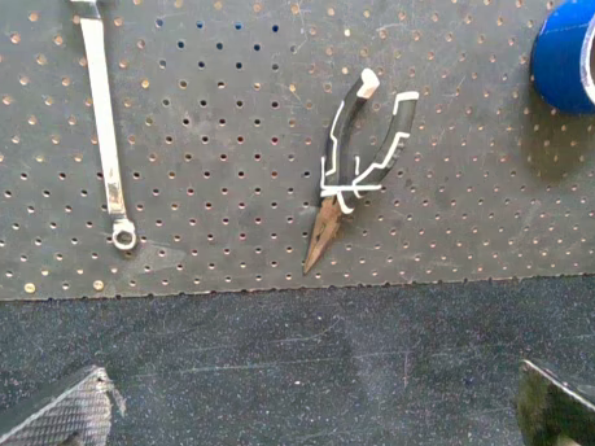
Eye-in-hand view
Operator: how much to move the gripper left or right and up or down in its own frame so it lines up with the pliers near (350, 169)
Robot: right 2.2 cm and down 3.0 cm
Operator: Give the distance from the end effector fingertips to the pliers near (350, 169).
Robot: around 26.0 cm
